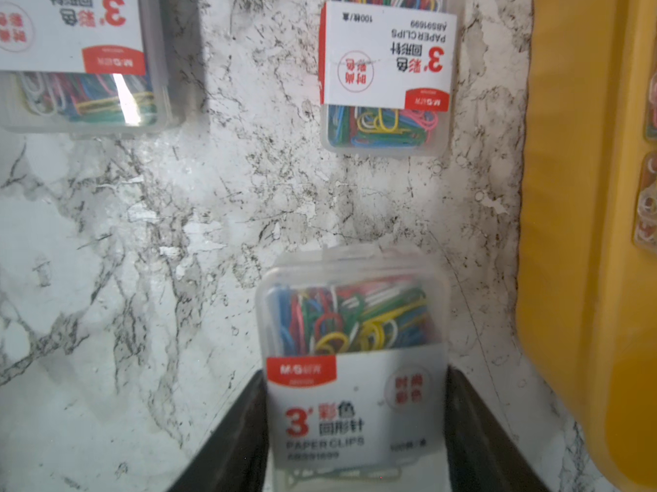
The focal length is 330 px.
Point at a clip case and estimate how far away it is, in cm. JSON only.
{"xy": [352, 314], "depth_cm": 8.4}
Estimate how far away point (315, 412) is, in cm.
8.6
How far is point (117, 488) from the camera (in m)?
0.17
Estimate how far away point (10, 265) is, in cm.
13.7
